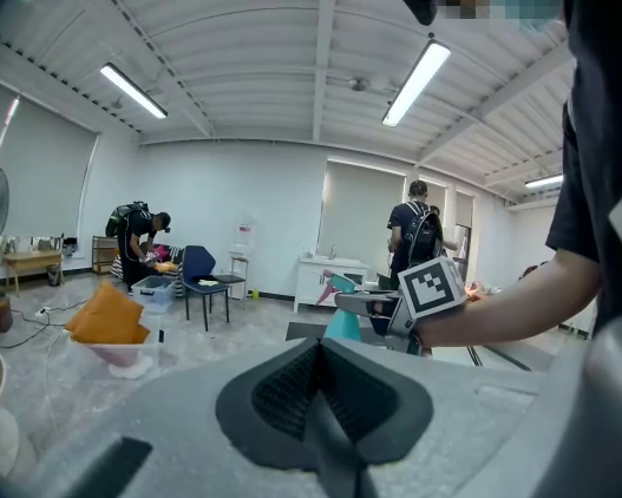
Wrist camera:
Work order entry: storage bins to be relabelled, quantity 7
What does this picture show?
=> It shows a bright white room seen from a gripper's camera, with people wearing backpacks working among bins, furniture and household items.
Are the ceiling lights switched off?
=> No, the long ceiling lights are glowing.
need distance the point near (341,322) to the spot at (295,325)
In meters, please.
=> The distance is about 0.26 metres.
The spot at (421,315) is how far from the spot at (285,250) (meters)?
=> approx 2.84 metres
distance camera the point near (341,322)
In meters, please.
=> Around 0.31 metres.
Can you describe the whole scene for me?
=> This is a wide, curved view of a white room with a beamed ceiling, long lights and pale window blinds. One person with a backpack bends over a clear bin on the left, another stands near a white cabinet further back, and someone's arm reaches in from the right beside a device with a black-and-white marker. Dark gripper jaws fill the bottom of the view, and an orange cushion-like item sits in a clear bin on the left.
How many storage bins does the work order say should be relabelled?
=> The work order says 7 storage bins should be relabelled.
